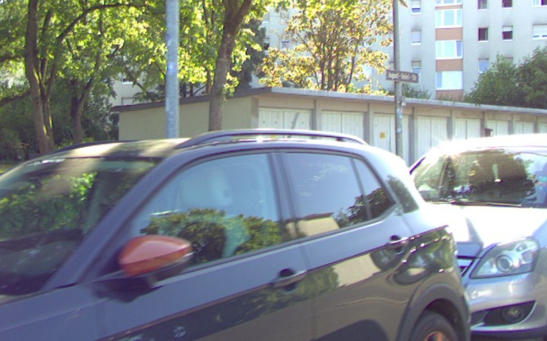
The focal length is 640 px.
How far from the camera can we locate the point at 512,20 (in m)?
58.5

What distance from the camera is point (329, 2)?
46.0ft

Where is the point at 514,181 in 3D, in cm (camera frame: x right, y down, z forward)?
(253, 9, 758)

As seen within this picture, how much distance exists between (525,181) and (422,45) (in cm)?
5383

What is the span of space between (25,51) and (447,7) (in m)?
50.8

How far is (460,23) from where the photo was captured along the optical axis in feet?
194

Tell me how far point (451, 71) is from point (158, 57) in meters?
46.1

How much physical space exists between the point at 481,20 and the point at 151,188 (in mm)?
59759

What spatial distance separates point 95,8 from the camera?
1675cm

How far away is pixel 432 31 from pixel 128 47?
3756 centimetres

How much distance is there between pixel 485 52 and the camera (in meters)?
58.9

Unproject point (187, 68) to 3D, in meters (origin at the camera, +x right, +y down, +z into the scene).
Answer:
(-3.71, -4.17, 26.80)

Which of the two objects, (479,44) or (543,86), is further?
(479,44)

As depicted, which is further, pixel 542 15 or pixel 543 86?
pixel 542 15

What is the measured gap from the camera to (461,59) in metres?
59.3

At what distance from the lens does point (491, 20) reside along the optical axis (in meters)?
58.7

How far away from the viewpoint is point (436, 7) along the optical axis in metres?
59.2

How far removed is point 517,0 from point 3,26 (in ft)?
158

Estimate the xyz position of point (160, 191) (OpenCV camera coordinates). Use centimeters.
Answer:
(-61, 11, 334)

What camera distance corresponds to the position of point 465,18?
194ft
